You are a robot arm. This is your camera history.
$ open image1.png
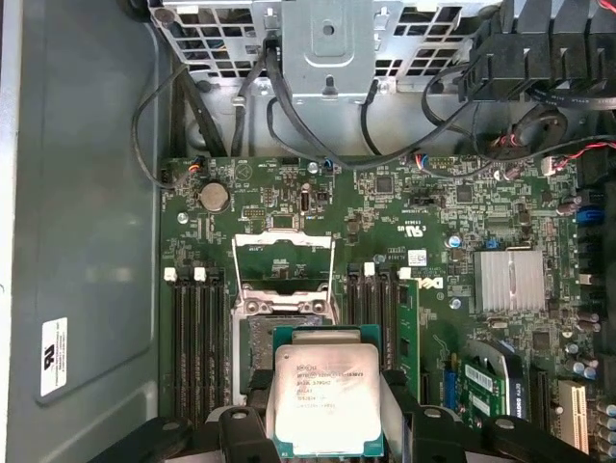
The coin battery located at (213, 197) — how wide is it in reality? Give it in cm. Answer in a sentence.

The coin battery located at (213, 197) has a width of 2.2 centimeters.

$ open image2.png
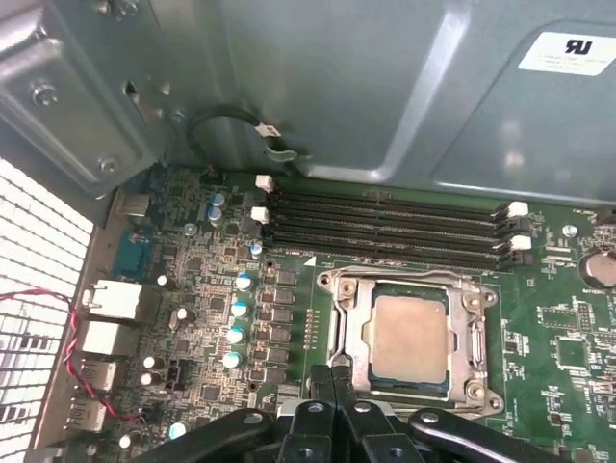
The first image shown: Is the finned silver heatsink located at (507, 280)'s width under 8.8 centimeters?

Yep

